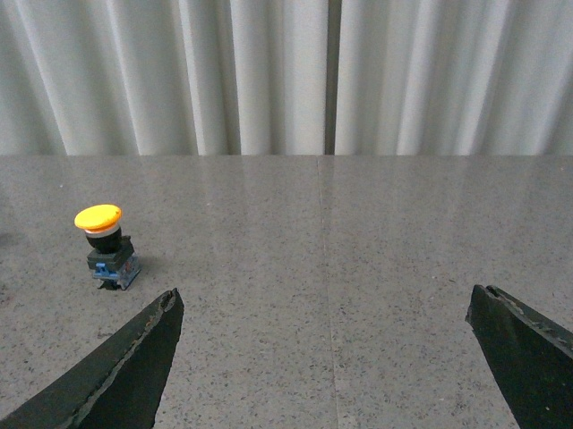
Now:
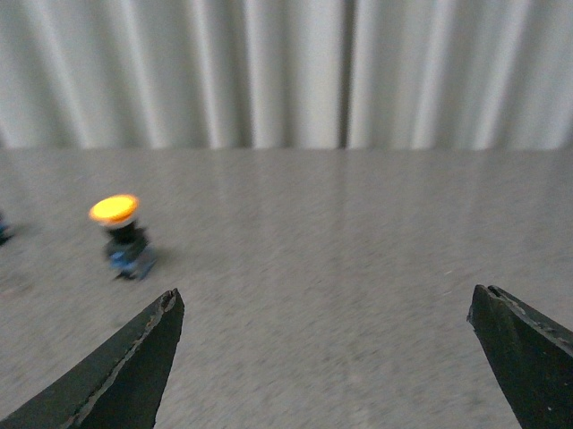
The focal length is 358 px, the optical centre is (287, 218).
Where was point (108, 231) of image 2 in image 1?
[92, 241]
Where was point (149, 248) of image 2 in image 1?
[133, 256]
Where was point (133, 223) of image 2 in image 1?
[118, 232]
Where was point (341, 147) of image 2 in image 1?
[327, 153]
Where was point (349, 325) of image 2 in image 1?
[335, 331]
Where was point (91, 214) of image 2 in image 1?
[74, 223]
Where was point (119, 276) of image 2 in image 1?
[102, 286]
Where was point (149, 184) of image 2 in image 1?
[135, 192]
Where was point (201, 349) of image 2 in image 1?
[187, 359]
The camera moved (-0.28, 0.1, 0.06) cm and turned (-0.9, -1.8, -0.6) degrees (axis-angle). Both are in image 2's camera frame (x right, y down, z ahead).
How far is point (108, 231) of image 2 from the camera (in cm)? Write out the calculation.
Match in image 1: (92, 241)
Lens distortion: small
Without the rotation = (92, 241) rotated by (0.9, 1.8, 0.6) degrees = (106, 233)
Disparity in x = 106 − 108 = -2 px, too small to triangulate
Estimated depth ≈ 32.5 cm
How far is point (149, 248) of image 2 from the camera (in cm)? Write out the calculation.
Match in image 1: (133, 256)
Lens distortion: small
Without the rotation = (133, 256) rotated by (0.9, 1.8, 0.6) degrees = (146, 248)
Disparity in x = 146 − 149 = -3 px, too small to triangulate
Estimated depth ≈ 36.3 cm
